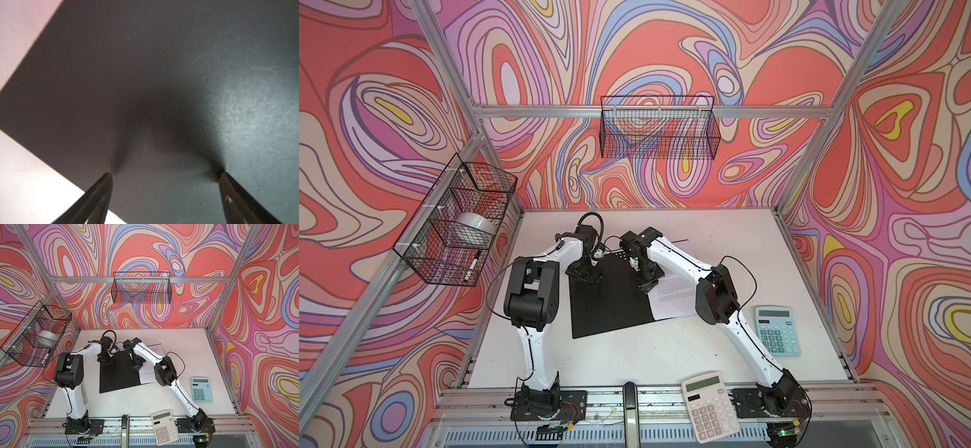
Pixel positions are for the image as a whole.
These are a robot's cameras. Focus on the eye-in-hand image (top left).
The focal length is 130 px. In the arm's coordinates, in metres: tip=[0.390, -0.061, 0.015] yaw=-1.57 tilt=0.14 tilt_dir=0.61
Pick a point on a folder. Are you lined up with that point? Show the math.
Folder: at (177, 58)
Spot straight below the gripper: (163, 174)
Gap right in the picture ≈ 0.008 m
Gap up in the picture ≈ 0.082 m
Picture right, in the arm's axes = (cos(yaw), sin(yaw)) = (cos(-1.57), sin(-1.57)) = (0.001, -1.000)
Picture up, in the arm's axes = (-sin(yaw), cos(yaw)) = (1.000, 0.001)
Move = gap right × picture right + gap up × picture up = 0.008 × (0.001, -1.000) + 0.082 × (1.000, 0.001) = (0.082, -0.008) m
Goal = tip + move = (0.390, -0.061) + (0.082, -0.008) = (0.472, -0.069) m
Distance to move = √(0.082² + (-0.008)²) = 0.082 m
Lined up (within 0.02 m)? 0.082 ≥ 0.02, so no
